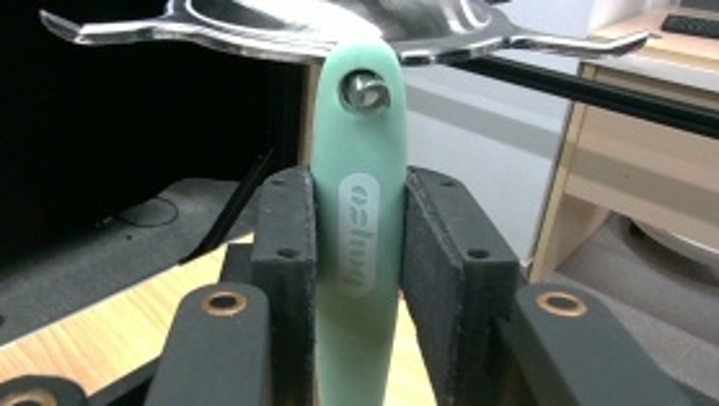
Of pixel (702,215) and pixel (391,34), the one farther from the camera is pixel (702,215).
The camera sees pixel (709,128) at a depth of 96.1 cm.
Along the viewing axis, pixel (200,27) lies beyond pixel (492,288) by 4.9 cm.
